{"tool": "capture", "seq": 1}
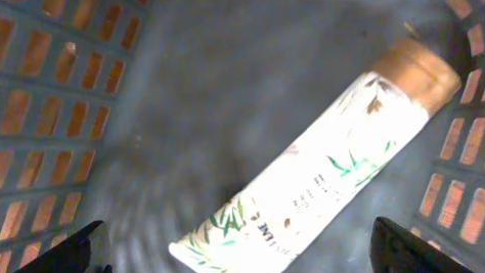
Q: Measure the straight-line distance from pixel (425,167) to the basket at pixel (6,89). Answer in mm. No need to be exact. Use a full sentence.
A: The estimated distance from the basket at pixel (6,89) to pixel (425,167) is 268 mm.
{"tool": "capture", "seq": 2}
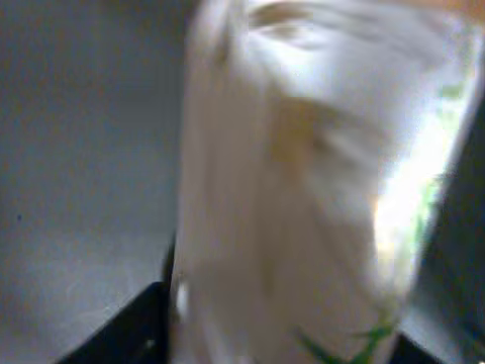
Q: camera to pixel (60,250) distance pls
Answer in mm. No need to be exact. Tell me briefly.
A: Measured from the camera, pixel (60,250) is 105 mm away.
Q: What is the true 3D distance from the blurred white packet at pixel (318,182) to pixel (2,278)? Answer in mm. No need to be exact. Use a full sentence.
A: Measured in 3D, the distance from the blurred white packet at pixel (318,182) to pixel (2,278) is 108 mm.
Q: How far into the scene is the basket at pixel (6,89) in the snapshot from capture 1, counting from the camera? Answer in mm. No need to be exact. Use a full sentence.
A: Looking through the camera, the basket at pixel (6,89) in the snapshot from capture 1 is about 191 mm away.
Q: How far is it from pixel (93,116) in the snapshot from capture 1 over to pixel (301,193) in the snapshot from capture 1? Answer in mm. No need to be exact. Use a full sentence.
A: Measured in 3D, the distance from pixel (93,116) in the snapshot from capture 1 to pixel (301,193) in the snapshot from capture 1 is 171 mm.
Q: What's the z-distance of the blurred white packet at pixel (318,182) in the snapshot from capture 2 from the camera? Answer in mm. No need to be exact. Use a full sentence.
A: Along the camera's viewing axis, the blurred white packet at pixel (318,182) in the snapshot from capture 2 is 112 mm out.
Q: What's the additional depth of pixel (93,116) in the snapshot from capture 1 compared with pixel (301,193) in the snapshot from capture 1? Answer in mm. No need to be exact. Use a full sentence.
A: The distance from the camera to pixel (93,116) in the snapshot from capture 1 exceeds that to pixel (301,193) in the snapshot from capture 1 by 57 mm.
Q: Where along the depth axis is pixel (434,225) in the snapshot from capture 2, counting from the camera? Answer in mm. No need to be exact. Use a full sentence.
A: The camera is separated from pixel (434,225) in the snapshot from capture 2 by 119 mm.
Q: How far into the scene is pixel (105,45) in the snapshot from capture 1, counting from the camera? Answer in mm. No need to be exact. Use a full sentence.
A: The camera is separated from pixel (105,45) in the snapshot from capture 1 by 244 mm.
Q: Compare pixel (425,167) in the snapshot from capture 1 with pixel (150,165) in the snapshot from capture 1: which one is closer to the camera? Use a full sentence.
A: When pixel (425,167) in the snapshot from capture 1 and pixel (150,165) in the snapshot from capture 1 are compared by distance to the camera, the closer is pixel (425,167) in the snapshot from capture 1.
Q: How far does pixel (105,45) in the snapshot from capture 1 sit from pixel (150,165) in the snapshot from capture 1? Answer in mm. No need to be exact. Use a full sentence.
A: The real-world distance between pixel (150,165) in the snapshot from capture 1 and pixel (105,45) in the snapshot from capture 1 is approximately 102 mm.
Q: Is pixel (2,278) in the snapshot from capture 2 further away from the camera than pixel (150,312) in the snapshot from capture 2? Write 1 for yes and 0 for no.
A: 1
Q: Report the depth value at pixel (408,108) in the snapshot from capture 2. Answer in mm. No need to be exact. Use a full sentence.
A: The z-distance from the camera to pixel (408,108) in the snapshot from capture 2 is 114 mm.
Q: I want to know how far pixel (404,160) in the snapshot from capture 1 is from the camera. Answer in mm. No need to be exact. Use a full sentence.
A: The depth of pixel (404,160) in the snapshot from capture 1 is 228 mm.
